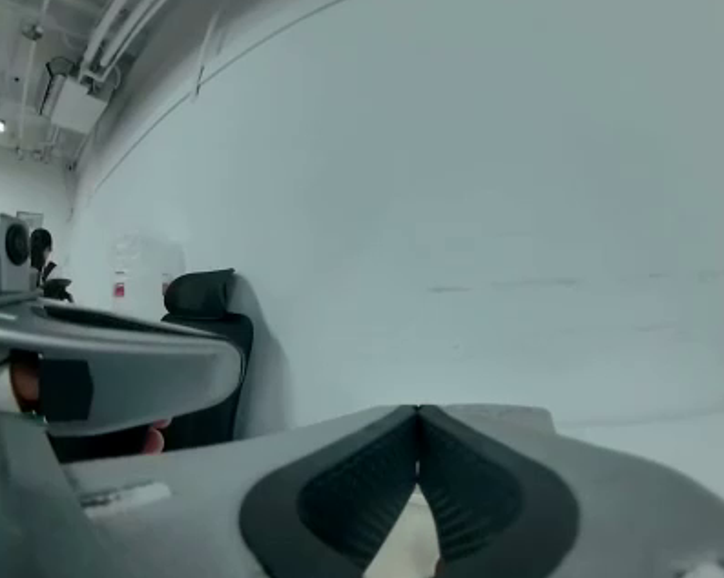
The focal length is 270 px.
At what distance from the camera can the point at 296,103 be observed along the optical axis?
0.828m

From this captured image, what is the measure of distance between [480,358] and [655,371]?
39.3cm

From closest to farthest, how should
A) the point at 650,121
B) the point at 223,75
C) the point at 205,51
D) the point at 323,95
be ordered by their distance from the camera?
the point at 650,121 → the point at 323,95 → the point at 223,75 → the point at 205,51

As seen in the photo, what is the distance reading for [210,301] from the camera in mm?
871

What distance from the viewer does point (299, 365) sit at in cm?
81.9

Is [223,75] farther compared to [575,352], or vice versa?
[223,75]

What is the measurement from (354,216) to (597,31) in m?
0.828

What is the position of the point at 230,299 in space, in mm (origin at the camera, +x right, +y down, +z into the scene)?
(-469, 43, 974)

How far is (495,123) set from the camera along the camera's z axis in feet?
1.716

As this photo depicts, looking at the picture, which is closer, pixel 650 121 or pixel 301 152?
pixel 650 121

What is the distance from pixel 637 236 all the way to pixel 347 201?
2.301ft

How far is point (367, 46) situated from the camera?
693 millimetres

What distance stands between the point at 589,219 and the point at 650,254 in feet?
0.502

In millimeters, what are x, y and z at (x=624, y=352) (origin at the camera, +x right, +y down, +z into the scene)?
(528, 148, 406)

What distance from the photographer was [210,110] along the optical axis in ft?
3.653

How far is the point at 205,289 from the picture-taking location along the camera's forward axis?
0.892 meters

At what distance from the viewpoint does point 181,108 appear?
4.240 feet

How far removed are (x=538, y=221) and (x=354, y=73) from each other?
70.2 centimetres

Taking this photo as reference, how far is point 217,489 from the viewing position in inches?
2.18

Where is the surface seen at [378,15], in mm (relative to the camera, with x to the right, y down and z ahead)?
(9, -906, 676)

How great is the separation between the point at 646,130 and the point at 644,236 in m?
0.252

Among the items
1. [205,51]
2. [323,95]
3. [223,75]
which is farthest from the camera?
[205,51]

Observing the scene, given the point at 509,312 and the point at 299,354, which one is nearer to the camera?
the point at 509,312
